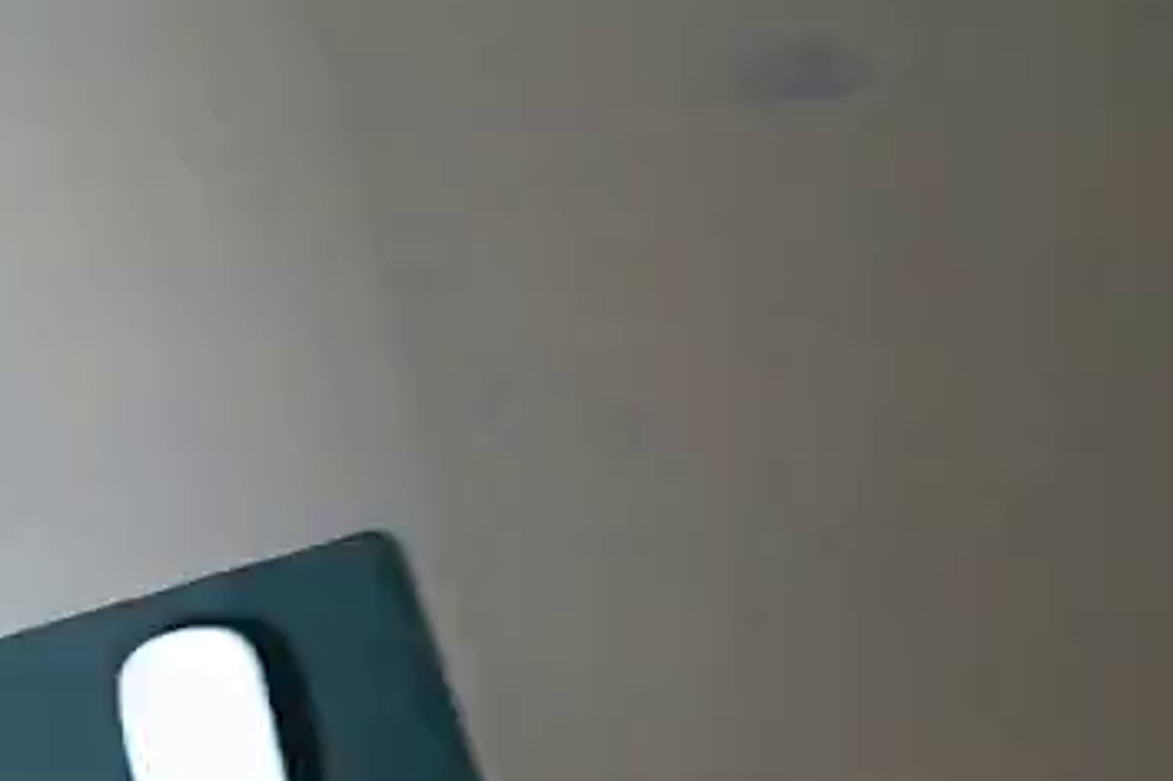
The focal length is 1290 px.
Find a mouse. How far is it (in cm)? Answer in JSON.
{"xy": [194, 692], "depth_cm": 51.8}
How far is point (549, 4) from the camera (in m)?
0.47
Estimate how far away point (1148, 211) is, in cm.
49.4
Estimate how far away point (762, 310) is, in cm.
50.1
